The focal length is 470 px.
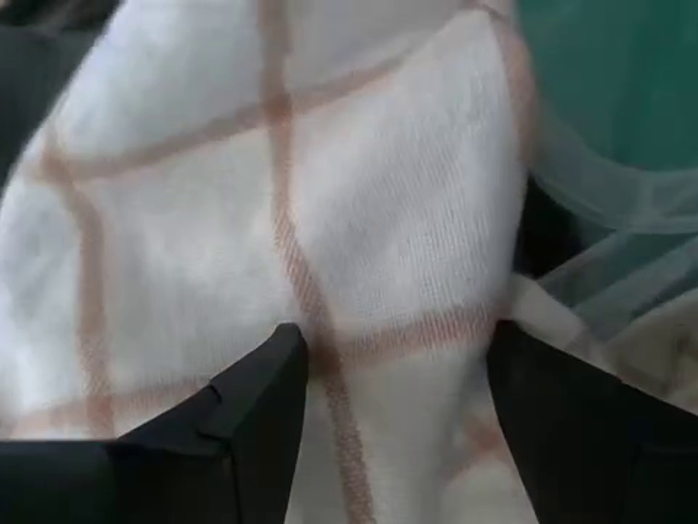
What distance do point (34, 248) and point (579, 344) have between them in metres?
0.14

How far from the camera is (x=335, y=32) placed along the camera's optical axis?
11.0 cm

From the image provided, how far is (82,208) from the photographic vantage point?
0.13m

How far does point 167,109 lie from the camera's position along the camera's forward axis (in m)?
0.12

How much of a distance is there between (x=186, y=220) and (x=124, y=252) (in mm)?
20

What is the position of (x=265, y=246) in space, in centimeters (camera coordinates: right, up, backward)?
(-2.0, 0.4, -11.1)

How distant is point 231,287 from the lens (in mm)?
113

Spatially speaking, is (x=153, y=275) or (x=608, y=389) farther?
(x=153, y=275)

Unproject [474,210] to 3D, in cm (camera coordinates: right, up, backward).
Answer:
(2.5, 1.0, -9.5)

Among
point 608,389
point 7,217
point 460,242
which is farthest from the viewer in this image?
point 7,217

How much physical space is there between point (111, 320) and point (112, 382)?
1.6cm

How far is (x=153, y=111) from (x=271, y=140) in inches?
1.26

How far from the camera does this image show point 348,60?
11.1 centimetres

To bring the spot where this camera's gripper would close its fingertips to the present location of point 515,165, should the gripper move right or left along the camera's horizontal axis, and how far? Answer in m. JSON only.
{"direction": "right", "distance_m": 0.023}

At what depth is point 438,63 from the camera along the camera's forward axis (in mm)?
100

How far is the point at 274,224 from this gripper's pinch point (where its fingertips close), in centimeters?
4.1

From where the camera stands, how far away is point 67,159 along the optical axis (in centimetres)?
12.7

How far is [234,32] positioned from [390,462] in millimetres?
107

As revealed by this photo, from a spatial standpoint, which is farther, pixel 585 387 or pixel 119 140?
pixel 119 140

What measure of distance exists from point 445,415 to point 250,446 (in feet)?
0.16

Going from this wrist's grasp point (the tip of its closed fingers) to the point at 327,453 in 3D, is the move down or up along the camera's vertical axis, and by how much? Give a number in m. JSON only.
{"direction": "down", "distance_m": 0.023}

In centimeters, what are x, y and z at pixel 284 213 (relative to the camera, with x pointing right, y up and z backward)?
(-1.5, 1.1, -11.1)

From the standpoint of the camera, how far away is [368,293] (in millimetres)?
102

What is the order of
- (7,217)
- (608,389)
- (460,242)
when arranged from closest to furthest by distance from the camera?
(608,389) → (460,242) → (7,217)

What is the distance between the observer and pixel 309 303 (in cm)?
10.6

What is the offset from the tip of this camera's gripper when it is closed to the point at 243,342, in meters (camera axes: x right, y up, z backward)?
(-0.036, 0.001, -0.002)

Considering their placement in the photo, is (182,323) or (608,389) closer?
(608,389)
